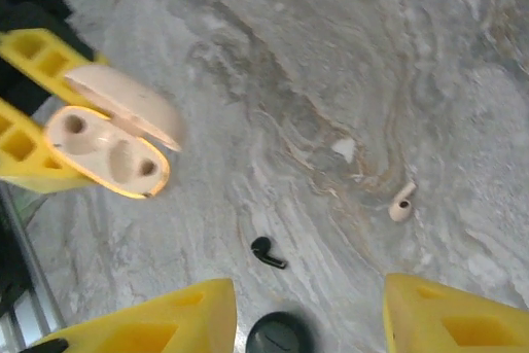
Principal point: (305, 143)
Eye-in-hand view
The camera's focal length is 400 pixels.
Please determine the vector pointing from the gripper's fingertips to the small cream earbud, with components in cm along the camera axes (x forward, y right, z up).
(18.3, 6.5, -1.0)

